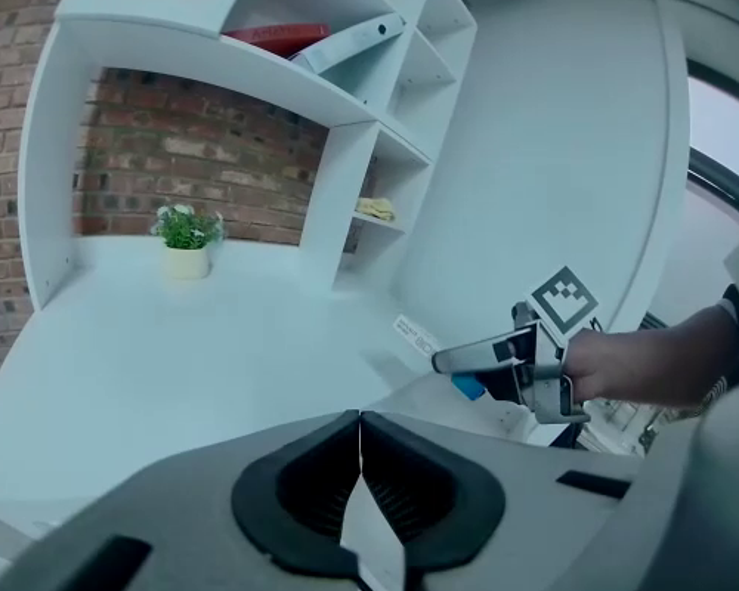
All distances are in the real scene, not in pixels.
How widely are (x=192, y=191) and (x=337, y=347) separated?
626 mm

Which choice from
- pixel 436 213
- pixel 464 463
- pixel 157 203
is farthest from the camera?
pixel 436 213

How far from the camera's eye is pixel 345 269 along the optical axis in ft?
3.079

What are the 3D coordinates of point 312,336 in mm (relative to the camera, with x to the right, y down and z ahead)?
(-119, 85, 453)

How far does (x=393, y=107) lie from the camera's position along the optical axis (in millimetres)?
745

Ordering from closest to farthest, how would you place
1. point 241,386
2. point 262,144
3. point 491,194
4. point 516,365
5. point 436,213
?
point 516,365
point 241,386
point 262,144
point 491,194
point 436,213

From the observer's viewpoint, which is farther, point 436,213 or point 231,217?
point 436,213

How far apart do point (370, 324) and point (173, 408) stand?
18.22 inches

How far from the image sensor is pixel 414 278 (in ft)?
3.807

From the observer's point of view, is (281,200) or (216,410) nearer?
(216,410)

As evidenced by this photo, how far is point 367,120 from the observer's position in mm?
515

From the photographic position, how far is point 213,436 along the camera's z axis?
19.8 centimetres

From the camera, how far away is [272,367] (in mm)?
336

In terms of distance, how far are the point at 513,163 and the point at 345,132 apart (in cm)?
70.7

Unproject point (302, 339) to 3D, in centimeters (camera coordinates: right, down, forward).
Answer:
(-13.5, 8.8, 43.3)

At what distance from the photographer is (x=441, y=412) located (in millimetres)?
523

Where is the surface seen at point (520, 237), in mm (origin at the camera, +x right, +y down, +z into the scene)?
(606, -235, 795)

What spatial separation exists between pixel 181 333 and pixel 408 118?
0.983m

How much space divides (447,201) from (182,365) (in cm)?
113.9

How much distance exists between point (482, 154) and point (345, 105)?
0.725m

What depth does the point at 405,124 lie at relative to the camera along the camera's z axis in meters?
0.745

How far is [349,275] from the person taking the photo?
0.900 meters
